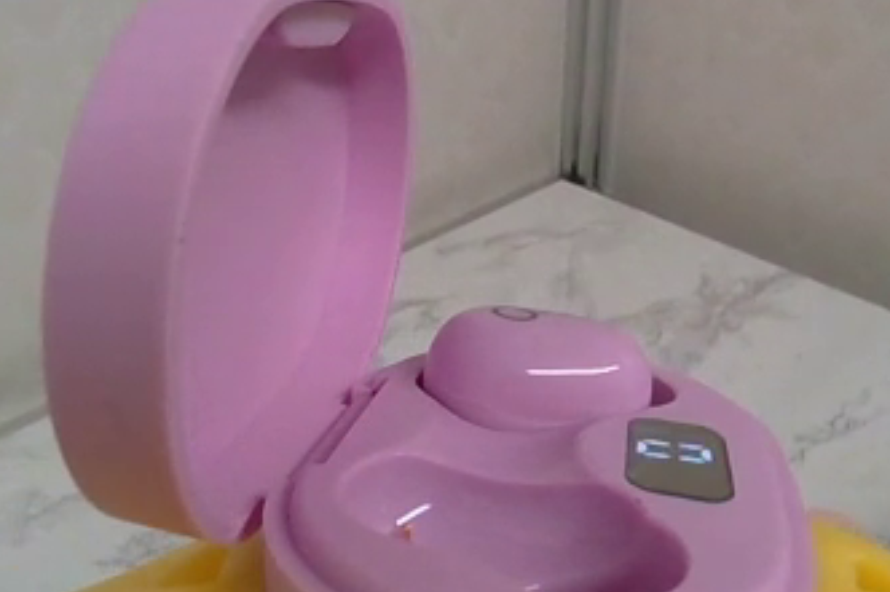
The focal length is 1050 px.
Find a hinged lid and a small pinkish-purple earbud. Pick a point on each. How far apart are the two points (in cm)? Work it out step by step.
Hinged lid: at (231, 188), depth ≈ 8.7 cm
Small pinkish-purple earbud: at (507, 365), depth ≈ 9.1 cm
Difference in the image plane ≈ 2.7 cm
Depth difference = 9.1 - 8.7 = 0.4 cm
Distance = sqrt(difference in the image plane^2 + depth difference^2) = sqrt(2.7^2 + 0.4^2) = 2.7 cm
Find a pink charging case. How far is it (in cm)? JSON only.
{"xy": [542, 553], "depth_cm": 7.6}
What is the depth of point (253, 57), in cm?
8.5
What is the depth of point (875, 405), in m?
0.656
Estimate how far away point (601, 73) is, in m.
0.932
